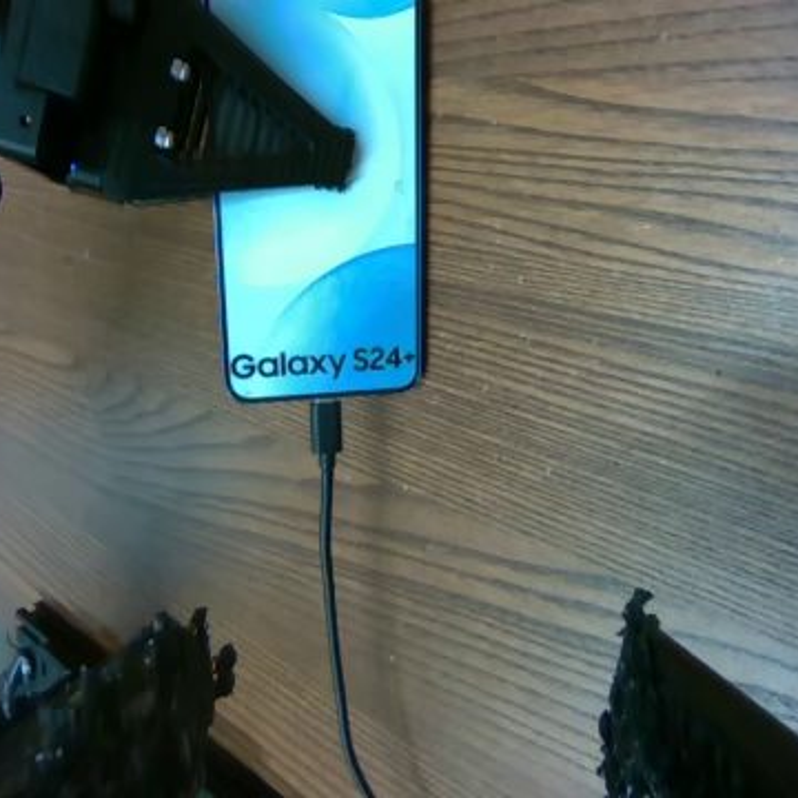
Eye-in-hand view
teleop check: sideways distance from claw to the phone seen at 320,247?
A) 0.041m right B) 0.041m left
B)
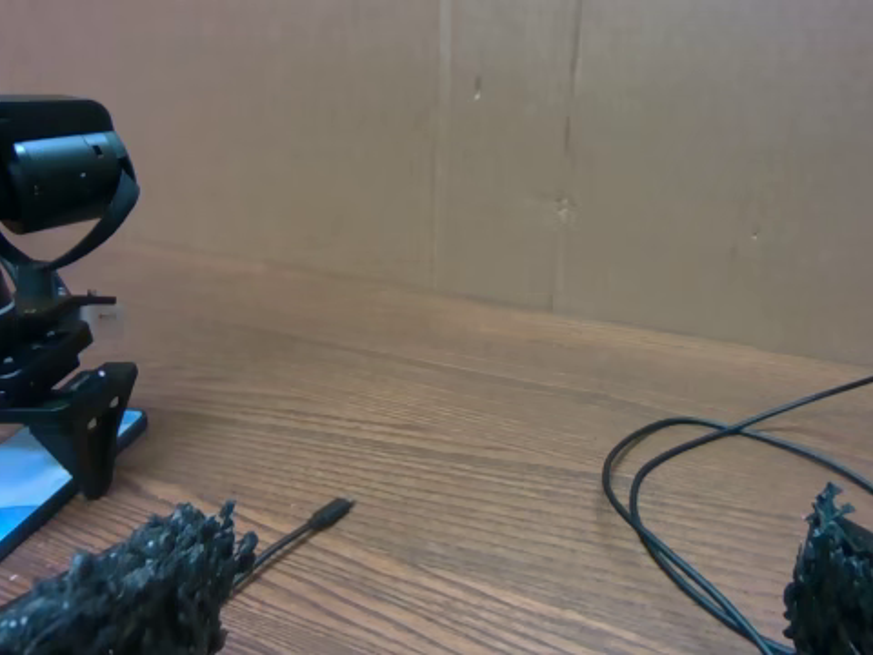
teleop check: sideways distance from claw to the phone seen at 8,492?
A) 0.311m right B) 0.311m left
B)
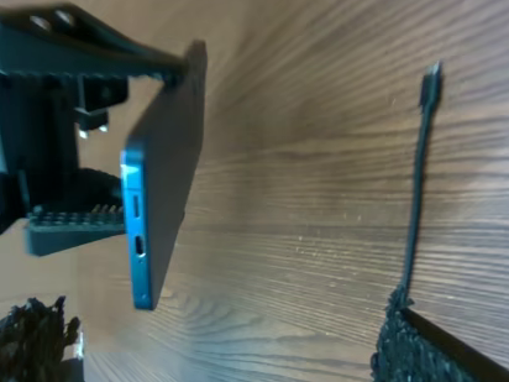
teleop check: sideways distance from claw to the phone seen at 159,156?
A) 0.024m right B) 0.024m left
B)
